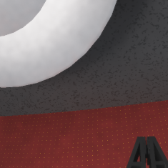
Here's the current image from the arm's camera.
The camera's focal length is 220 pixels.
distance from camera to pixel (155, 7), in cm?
17.7 cm.

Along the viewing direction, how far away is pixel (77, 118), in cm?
66.9 cm.

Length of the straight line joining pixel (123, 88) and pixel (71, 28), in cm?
10.5 cm.

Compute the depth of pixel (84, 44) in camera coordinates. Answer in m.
0.189 m.

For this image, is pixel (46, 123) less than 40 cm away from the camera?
No.

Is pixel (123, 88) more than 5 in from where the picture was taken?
Yes.

